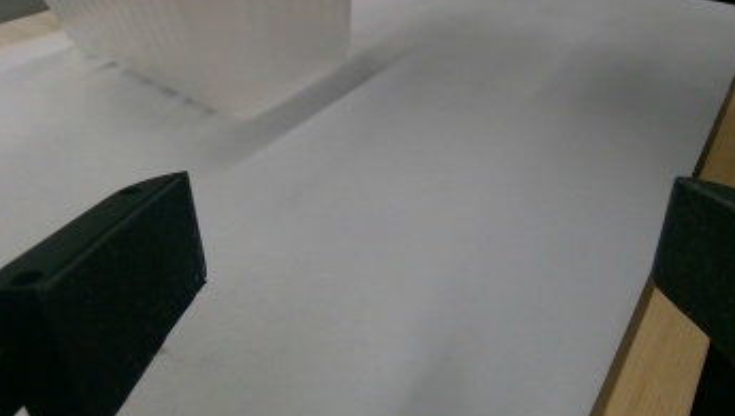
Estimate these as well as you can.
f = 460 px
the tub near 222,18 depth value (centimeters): 27
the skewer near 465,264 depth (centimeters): Not found.
